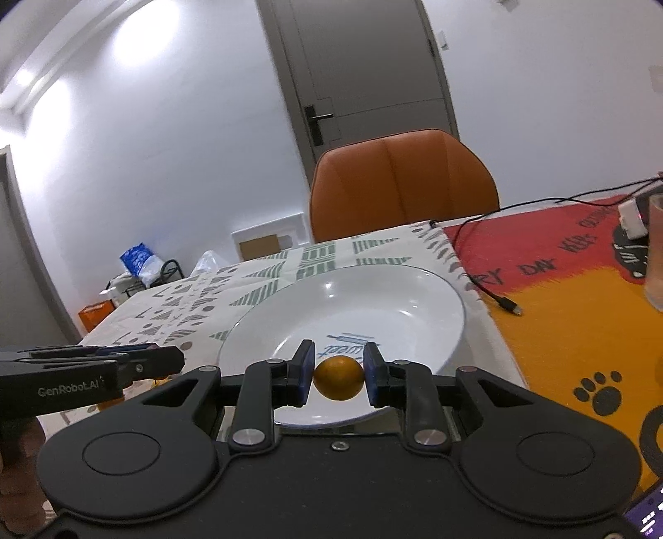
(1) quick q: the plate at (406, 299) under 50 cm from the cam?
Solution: yep
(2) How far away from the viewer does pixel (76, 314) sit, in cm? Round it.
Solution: 204
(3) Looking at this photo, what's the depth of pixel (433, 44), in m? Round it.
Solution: 1.31
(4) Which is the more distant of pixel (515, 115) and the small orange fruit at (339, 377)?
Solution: pixel (515, 115)
